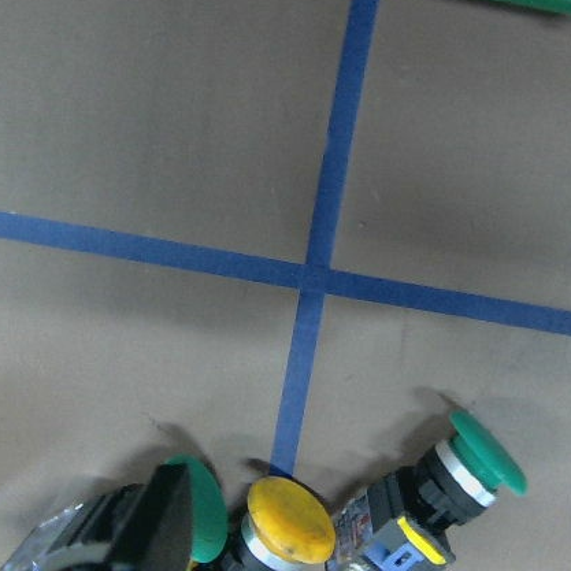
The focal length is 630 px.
end effector advance needed to reach the green cap at (490,452):
7 centimetres
finger alignment to the yellow cap at (289,522):
left 3 centimetres, down 5 centimetres
the green cap at (490,452) lateral displacement from the gripper axis:
right 4 centimetres
the yellow cap at (289,522) approach depth from the jaw tips:
7 centimetres
